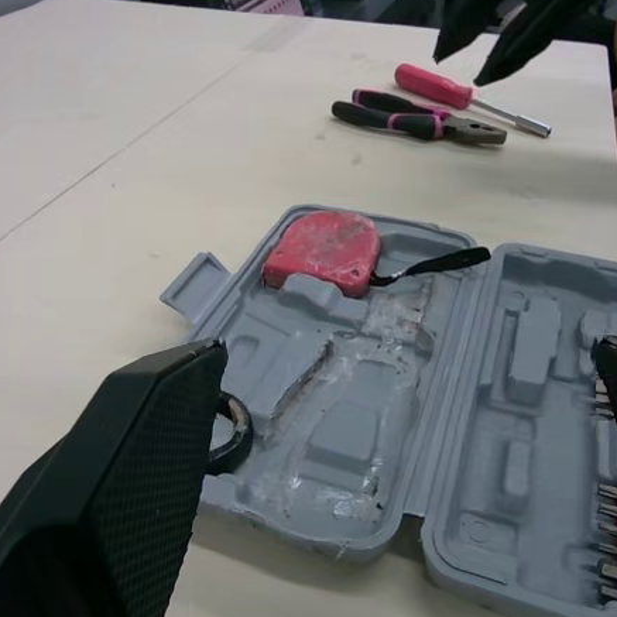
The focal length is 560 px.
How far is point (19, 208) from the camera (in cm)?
38.5
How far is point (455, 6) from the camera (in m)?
0.34
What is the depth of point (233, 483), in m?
0.21
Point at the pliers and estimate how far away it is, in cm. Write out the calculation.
Location: (372, 109)
Edge pixels: (336, 101), (505, 138)
Span in the image = √((505 - 336)² + (138 - 101)²) = 173 px
Physical span ≈ 15.6 cm
Distance = focal length · physical span / span in the image = 560 · 15.6 / 173 = 50.5 cm
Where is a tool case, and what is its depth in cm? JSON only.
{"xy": [431, 398], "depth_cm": 24.1}
